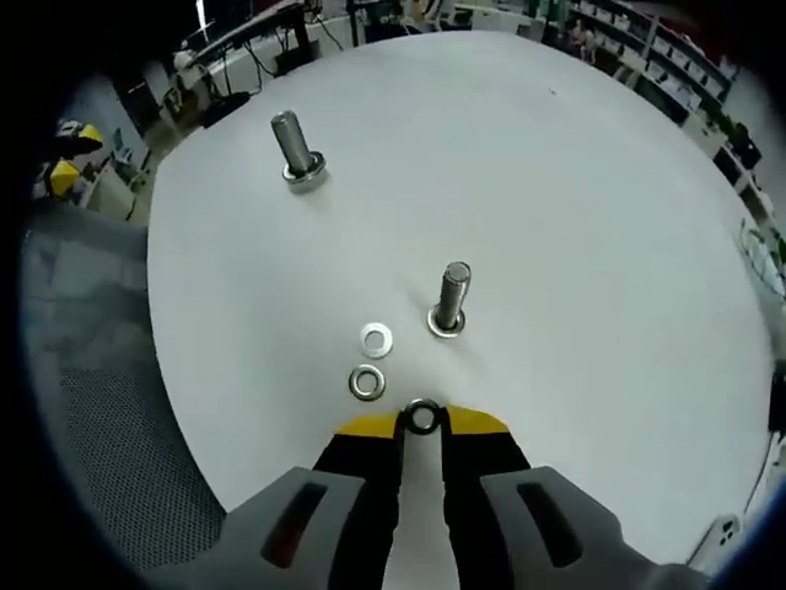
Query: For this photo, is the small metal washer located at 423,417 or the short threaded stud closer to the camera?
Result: The short threaded stud.
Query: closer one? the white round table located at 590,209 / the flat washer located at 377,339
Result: The flat washer.
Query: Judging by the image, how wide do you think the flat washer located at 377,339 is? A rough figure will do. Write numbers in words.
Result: Two centimetres.
